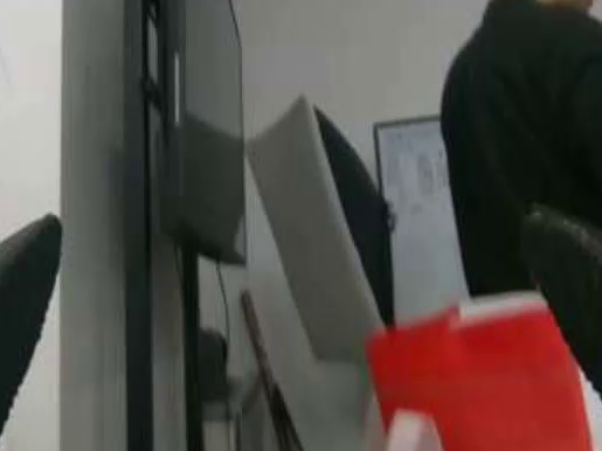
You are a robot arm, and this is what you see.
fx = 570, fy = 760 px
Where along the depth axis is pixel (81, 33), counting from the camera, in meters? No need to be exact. ~0.99 m
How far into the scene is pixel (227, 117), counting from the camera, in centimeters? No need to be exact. ~142 cm
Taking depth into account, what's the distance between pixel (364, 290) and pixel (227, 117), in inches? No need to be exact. ~26 in
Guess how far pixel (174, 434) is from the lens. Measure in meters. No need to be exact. ~1.42 m
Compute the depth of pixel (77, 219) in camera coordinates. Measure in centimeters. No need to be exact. ~96 cm
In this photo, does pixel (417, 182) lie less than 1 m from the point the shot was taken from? no
